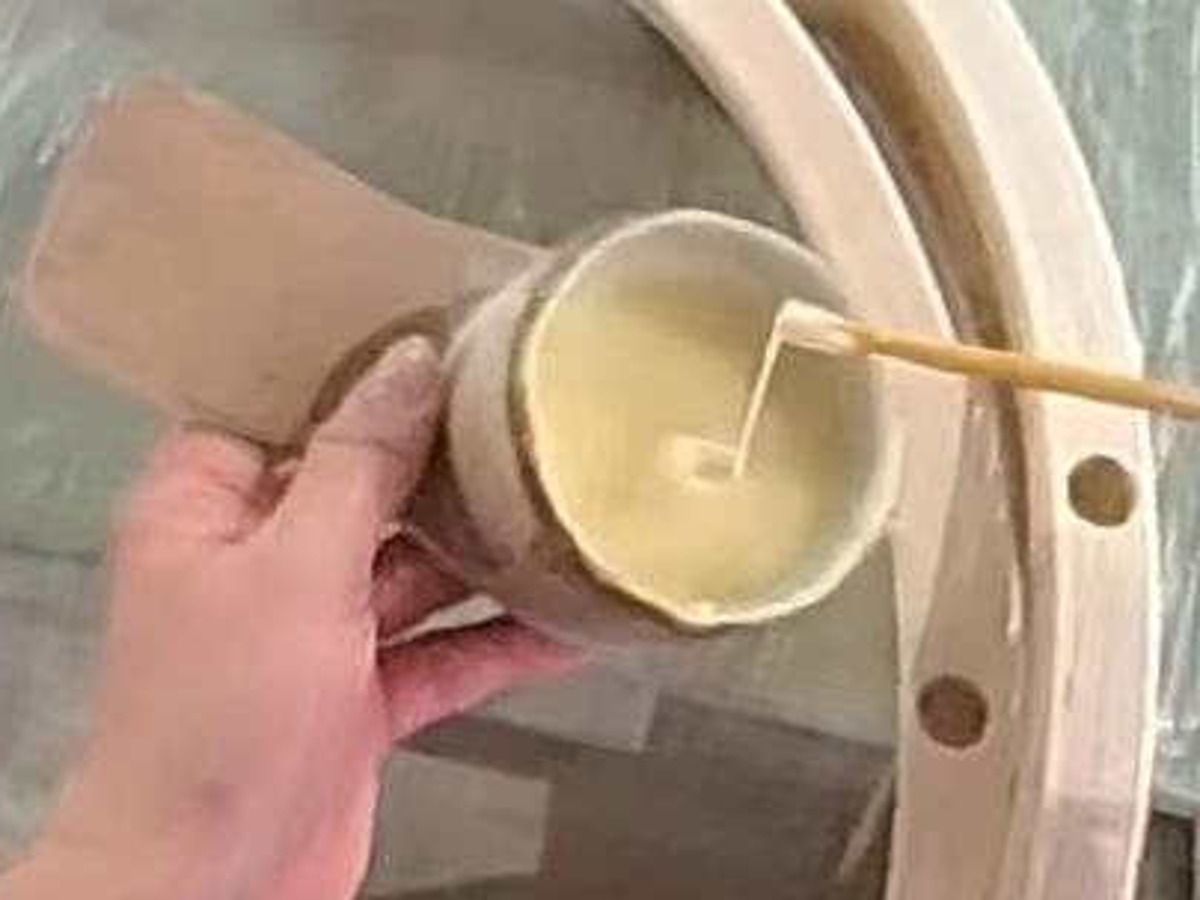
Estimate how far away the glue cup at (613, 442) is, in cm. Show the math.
Opposite edges: (411, 505), (894, 505)
Actual span ~ 9.5 cm
Apparent span = 894 - 411 = 483 px
Focal length ~ 2140 px
Depth = focal length * actual span / apparent span = 2140 * 9.5 / 483 = 42.1 cm
